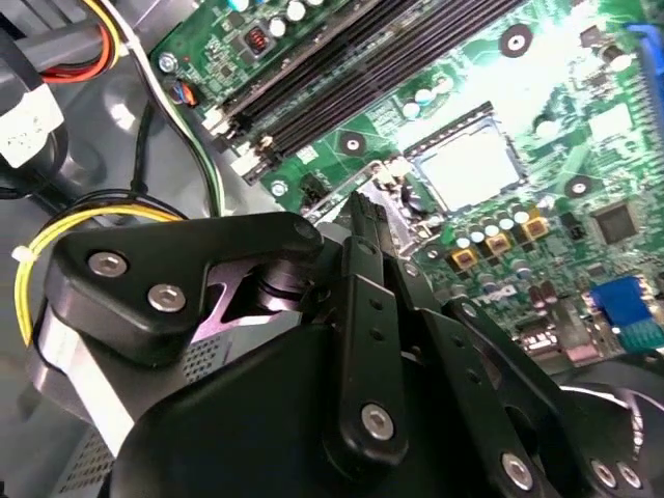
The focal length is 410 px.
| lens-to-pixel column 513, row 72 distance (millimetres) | 161 |
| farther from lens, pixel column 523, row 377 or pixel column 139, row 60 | pixel column 139, row 60 |
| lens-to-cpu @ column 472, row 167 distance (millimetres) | 181 |
